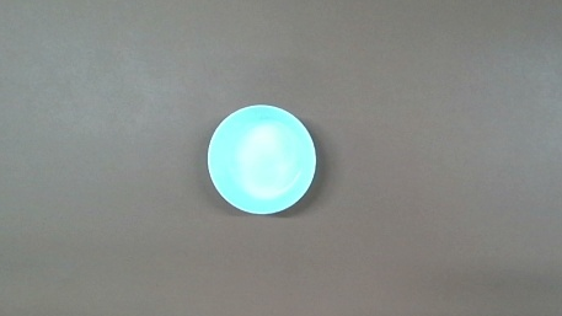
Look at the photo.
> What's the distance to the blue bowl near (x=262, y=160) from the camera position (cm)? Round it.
It's about 56 cm away.
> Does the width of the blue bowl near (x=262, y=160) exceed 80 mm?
Yes
